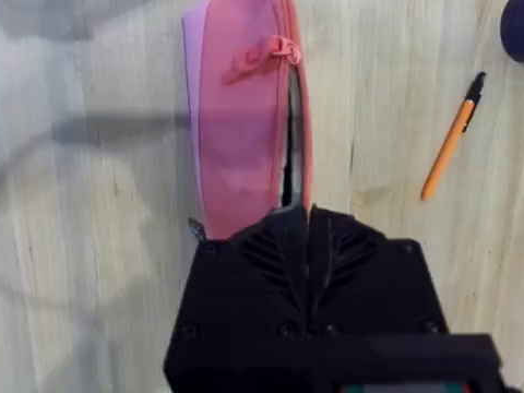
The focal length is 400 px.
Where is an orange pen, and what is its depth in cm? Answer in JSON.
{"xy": [450, 138], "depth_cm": 42.0}
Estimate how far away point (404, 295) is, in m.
0.127
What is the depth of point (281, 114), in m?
0.256
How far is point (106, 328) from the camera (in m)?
0.340
